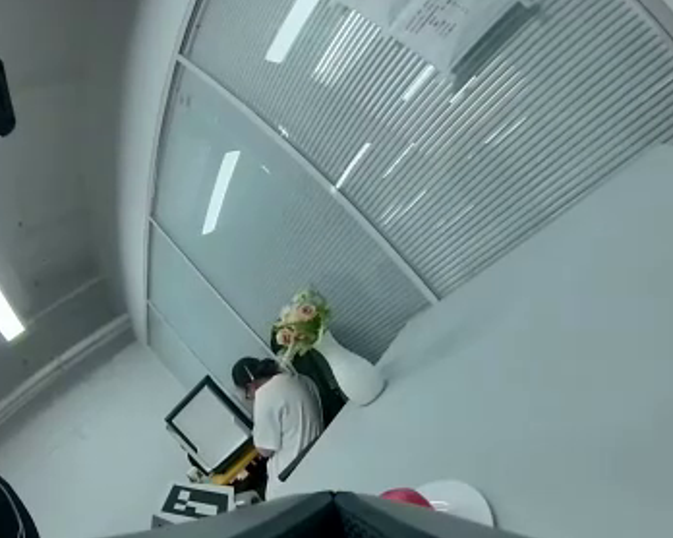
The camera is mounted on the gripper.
(1) Is the spot at pixel (163, 324) at less than 200 cm from the camera?
Solution: no
(2) Is the spot at pixel (530, 395) at less than 11 cm from the camera?
Solution: no
(3) Is the spot at pixel (263, 242) at less than 200 cm from the camera?
Solution: yes
(4) Is the spot at pixel (82, 360) at less than 780 cm from the camera?
Solution: yes
(5) Is the spot at pixel (443, 269) at less than 200 cm from the camera?
Solution: yes
(6) Is the spot at pixel (358, 353) at less than 200 cm from the camera?
Solution: yes
(7) I'd like to know the distance between the spot at pixel (443, 269) and the spot at pixel (163, 324). (in cm) Just the number.
Solution: 291
(8) What depth would a depth sensor at the camera report for the spot at pixel (482, 93)? (in cm) Just the number.
Solution: 77
